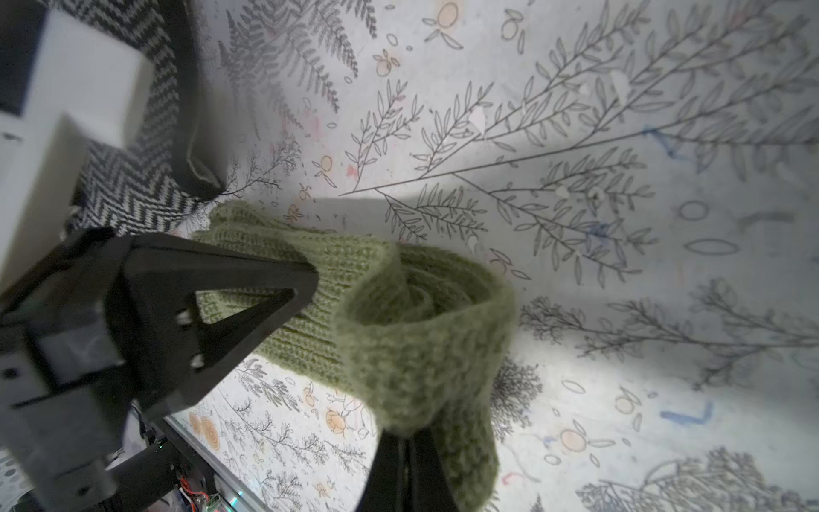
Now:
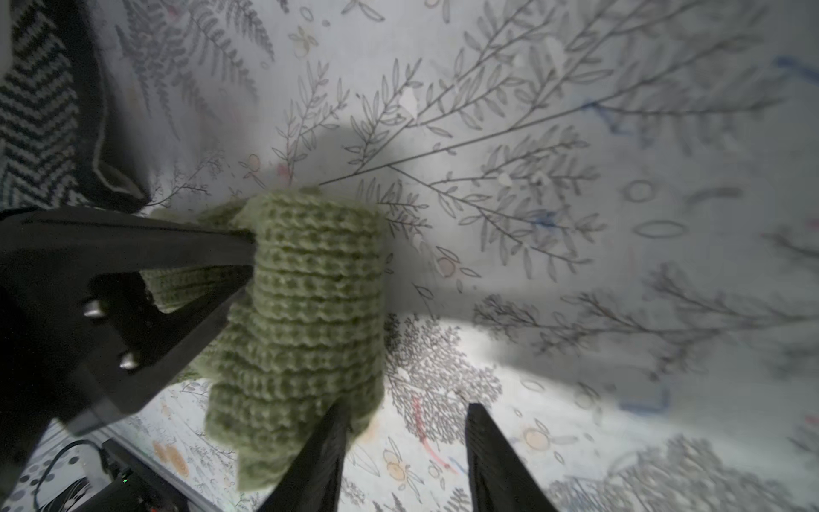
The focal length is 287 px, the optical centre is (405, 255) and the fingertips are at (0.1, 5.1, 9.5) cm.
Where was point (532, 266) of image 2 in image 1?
[583, 273]
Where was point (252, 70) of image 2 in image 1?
[336, 83]
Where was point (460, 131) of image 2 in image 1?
[523, 147]
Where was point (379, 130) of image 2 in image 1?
[447, 142]
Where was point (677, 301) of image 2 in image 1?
[724, 316]
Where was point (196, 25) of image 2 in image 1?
[291, 44]
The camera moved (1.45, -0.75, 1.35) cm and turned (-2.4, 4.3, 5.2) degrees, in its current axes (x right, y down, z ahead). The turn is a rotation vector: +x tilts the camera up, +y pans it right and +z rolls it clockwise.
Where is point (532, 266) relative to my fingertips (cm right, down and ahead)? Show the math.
Same point in image 1: (583, 273)
Lens distortion: small
Corrected for the turn = (583, 273) rotated by (2.4, -4.3, -5.2) degrees = (555, 246)
Disparity in x = 555 - 532 = 23 px
Pixels from centre = 555 - 405 = 150 px
Depth = (focal length * move right - pixels from centre * move ahead) / disparity = (287 * 1.45 - 150 * 1.35) / 23 = (416.15 - 202.5) / 23 = 213.65 / 23 = 9.3 cm
Right of the camera = (x - centre x) * depth / focal length = (532 - 405) * 9.3 / 287 = 4.1 cm
Down from the camera = (y - centre y) * depth / focal length = (266 - 255) * 9.3 / 287 = 0.4 cm
From the fingertips = (right, down, depth) - fingertips = (4.1, 0.4, 9.3) - (0.1, 5.1, 9.5) = (4.0, -4.7, -0.2) cm
Would the fingertips close on that exact spot? no
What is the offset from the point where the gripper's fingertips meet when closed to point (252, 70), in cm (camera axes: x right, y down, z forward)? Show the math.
Same point in image 1: (336, 83)
Lens distortion: small
Corrected for the turn = (336, 83) rotated by (2.4, -4.3, -5.2) degrees = (294, 70)
Disparity in x = 294 - 252 = 42 px
Pixels from centre = 294 - 405 = -111 px
Depth = (focal length * move right - pixels from centre * move ahead) / disparity = (287 * 1.45 - (-111) * 1.35) / 42 = (416.15 - (-149.85)) / 42 = 566 / 42 = 13.5 cm
Right of the camera ~ -7.2 cm
Down from the camera ~ -8.2 cm
From the fingertips = (right, down, depth) - fingertips = (-7.2, -8.2, 13.5) - (0.1, 5.1, 9.5) = (-7.3, -13.3, 4.0) cm
Would the fingertips close on that exact spot? no
